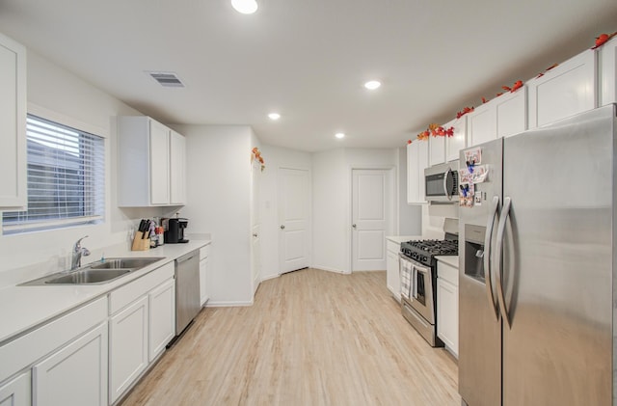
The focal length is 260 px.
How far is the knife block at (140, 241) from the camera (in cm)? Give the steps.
Edge pixels: (138, 230), (138, 251)
Actual size ≈ 22.2 cm
Size in the image = 251 - 230 = 21 px
Depth = focal length × actual size / size in the image = 260 × 22.2 / 21 = 274.9 cm
